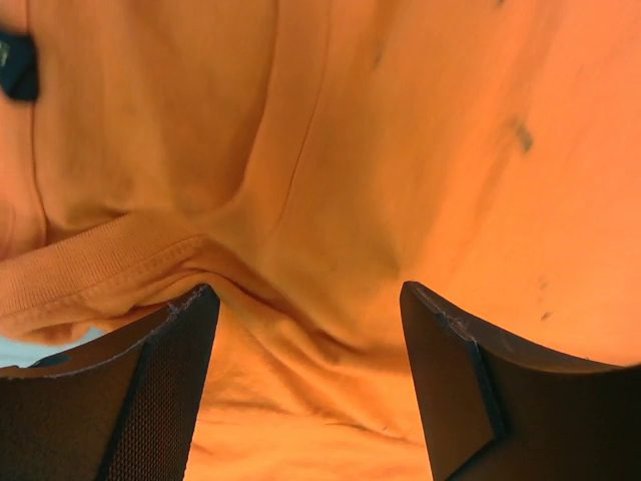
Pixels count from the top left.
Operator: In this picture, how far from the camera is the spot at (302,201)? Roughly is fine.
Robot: 5 in from the camera.
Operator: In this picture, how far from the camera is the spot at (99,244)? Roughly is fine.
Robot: 5 in from the camera.
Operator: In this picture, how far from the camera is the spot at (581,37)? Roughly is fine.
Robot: 5 in from the camera.
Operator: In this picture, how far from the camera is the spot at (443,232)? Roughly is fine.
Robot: 6 in from the camera.
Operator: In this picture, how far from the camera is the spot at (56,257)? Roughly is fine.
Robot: 5 in from the camera.
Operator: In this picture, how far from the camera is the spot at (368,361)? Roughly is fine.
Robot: 7 in from the camera.
